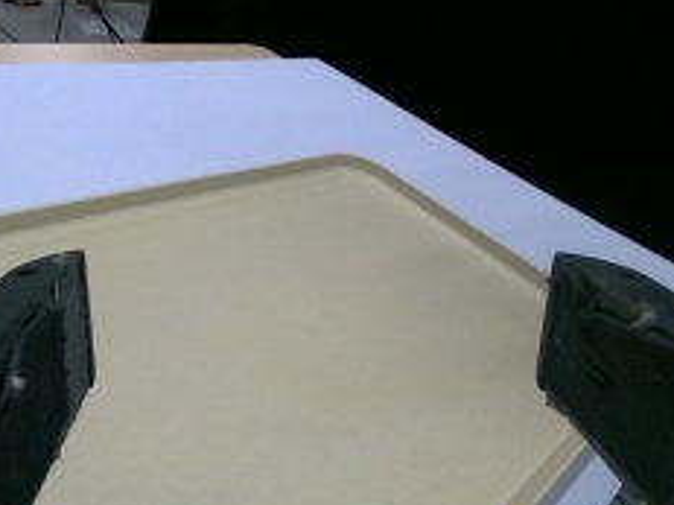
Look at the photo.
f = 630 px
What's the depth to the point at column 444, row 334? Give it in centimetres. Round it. 38 centimeters.
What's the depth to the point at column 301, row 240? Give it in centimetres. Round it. 41 centimeters.
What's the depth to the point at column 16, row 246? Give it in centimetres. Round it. 30 centimeters.
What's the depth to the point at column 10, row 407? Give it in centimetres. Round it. 6 centimeters.
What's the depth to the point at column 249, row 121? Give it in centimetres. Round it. 54 centimeters.
